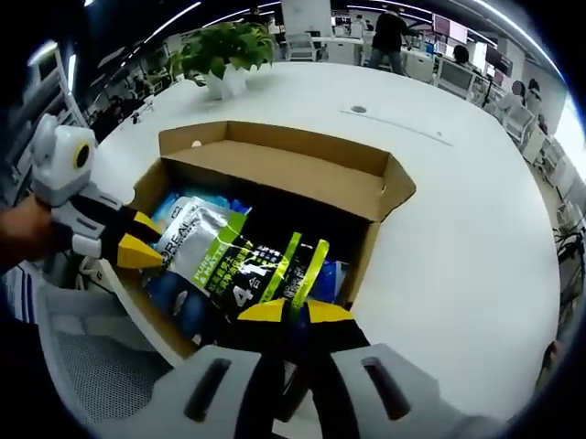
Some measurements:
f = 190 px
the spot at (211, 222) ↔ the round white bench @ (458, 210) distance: 34.4 cm
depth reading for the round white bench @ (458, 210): 22.3 cm
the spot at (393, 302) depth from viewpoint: 17.4 cm
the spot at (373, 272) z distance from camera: 19.7 cm
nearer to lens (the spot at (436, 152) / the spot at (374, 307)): the spot at (374, 307)
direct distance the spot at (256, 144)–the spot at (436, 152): 36.0 cm
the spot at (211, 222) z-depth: 17.4 cm
